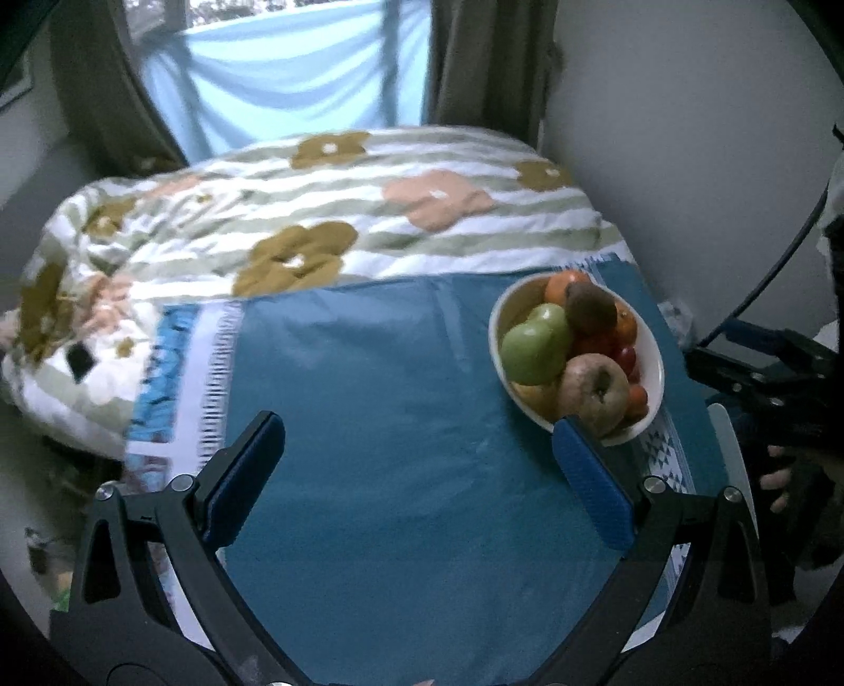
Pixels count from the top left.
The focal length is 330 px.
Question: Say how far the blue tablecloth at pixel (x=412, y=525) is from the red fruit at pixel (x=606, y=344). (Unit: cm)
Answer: About 23.1 cm.

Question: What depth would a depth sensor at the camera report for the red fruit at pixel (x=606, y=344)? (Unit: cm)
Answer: About 26.6 cm.

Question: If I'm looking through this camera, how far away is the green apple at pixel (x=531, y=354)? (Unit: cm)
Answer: About 23.7 cm.

